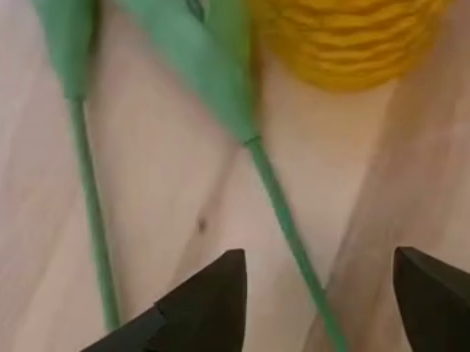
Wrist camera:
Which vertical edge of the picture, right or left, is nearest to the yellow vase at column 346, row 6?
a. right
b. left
a
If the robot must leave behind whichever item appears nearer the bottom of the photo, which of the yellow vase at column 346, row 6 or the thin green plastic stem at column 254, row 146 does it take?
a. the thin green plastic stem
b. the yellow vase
b
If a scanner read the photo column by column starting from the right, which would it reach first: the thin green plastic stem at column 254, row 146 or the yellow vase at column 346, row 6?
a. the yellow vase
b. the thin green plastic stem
a
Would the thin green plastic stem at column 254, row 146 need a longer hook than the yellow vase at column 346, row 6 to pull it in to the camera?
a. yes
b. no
a
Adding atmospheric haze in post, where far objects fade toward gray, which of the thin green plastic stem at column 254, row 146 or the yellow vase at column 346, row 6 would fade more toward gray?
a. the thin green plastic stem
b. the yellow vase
a
